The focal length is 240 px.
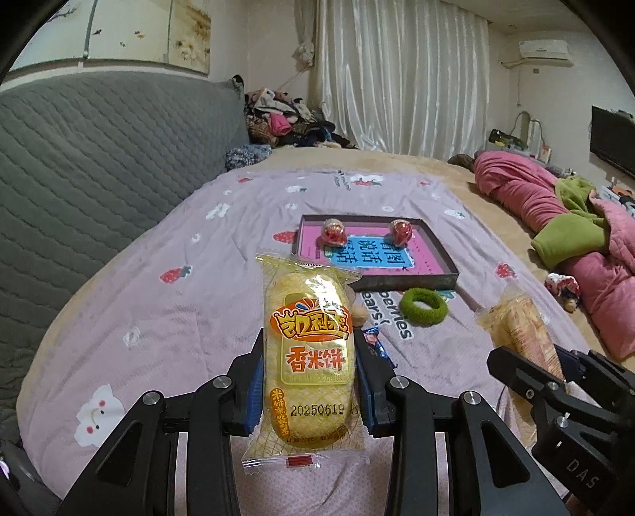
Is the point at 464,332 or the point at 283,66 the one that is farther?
the point at 283,66

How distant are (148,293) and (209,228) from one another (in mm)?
259

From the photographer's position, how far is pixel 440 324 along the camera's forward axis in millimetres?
335

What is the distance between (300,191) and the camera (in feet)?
2.547

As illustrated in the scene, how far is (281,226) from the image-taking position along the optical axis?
593mm

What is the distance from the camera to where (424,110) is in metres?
2.167

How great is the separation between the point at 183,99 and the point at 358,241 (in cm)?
101.3

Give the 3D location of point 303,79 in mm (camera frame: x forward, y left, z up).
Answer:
(2101, 115, 2137)

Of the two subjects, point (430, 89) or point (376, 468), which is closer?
point (376, 468)

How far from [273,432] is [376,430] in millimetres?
45

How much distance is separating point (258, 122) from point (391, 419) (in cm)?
203.9

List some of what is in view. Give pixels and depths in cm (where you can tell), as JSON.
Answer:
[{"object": "lilac strawberry-print sheet", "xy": [198, 302], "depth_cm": 37.2}, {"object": "shallow dark box tray", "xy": [444, 254], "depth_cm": 46.8}, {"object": "yellow rice-cracker packet", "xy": [308, 349], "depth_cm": 9.8}, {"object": "green hair ring", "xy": [422, 307]}, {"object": "grey quilted headboard", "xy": [99, 166]}]

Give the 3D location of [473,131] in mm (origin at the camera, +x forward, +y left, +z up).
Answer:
(2278, -2057, 1811)

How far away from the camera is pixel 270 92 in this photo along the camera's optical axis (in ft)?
5.619

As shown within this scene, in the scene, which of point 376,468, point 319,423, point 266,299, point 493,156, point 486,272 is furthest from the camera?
point 493,156

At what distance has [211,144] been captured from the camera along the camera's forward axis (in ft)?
3.461

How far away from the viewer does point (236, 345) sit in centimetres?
31.3

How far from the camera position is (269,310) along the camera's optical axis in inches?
4.29
